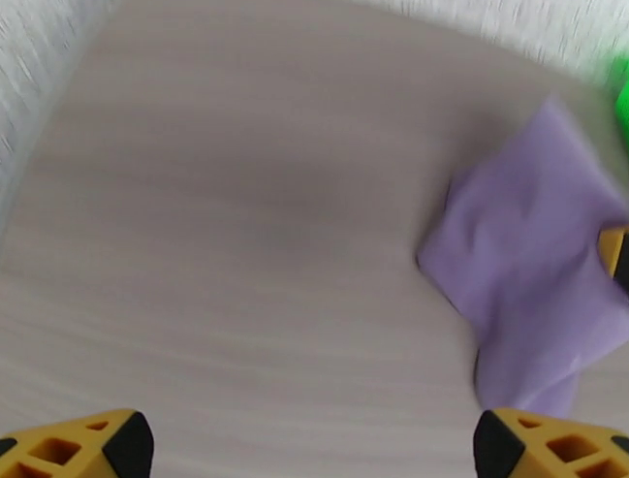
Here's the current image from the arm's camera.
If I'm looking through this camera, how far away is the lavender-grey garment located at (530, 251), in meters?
That's 0.321 meters.
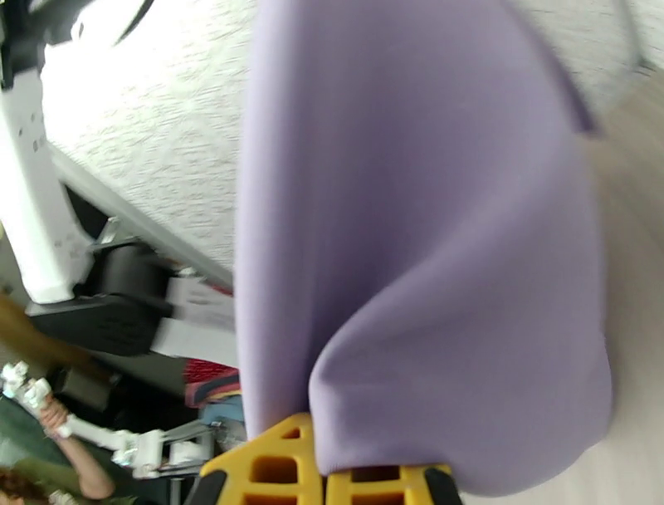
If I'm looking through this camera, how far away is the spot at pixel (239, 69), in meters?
That's 0.447 meters.
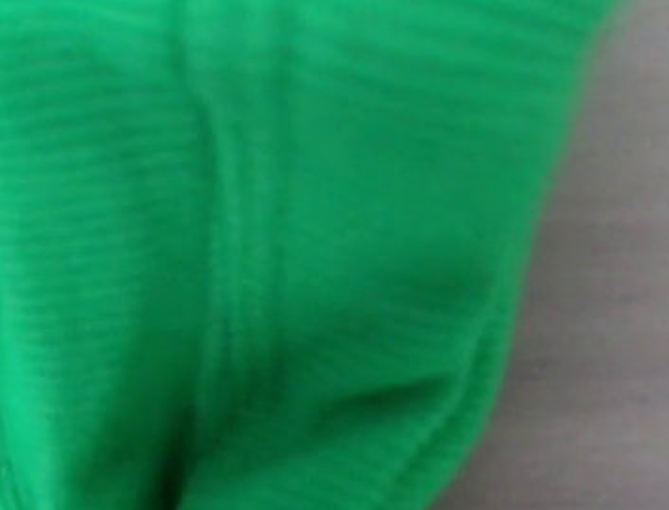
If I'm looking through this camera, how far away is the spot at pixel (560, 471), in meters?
That's 0.085 meters.
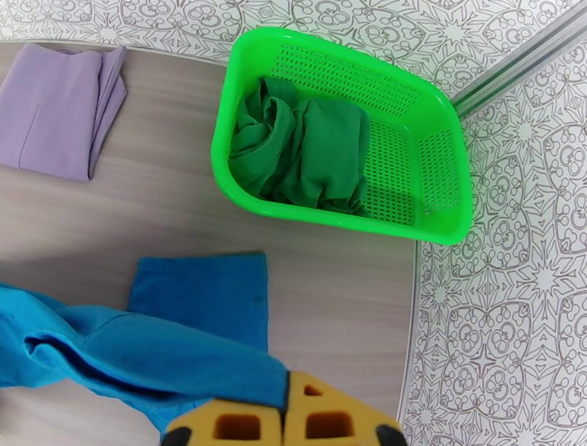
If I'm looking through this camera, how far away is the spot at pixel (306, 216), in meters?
That's 0.347 meters.
